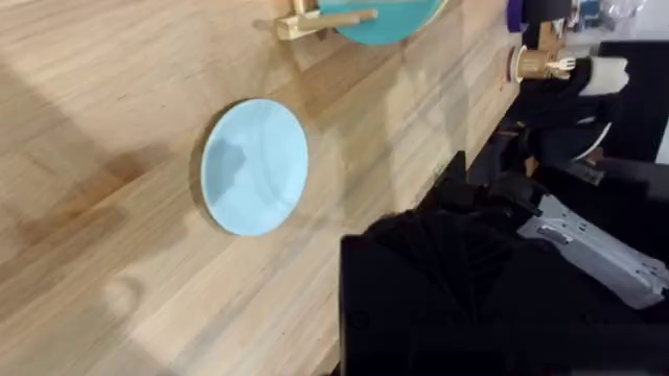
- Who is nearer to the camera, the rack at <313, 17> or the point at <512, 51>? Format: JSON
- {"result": "rack at <313, 17>"}
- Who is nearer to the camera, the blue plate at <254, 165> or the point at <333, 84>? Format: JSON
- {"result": "blue plate at <254, 165>"}
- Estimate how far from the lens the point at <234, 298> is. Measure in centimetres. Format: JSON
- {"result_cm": 33.4}
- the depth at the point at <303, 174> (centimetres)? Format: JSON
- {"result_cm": 36.1}
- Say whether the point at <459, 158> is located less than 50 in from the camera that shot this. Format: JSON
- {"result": true}
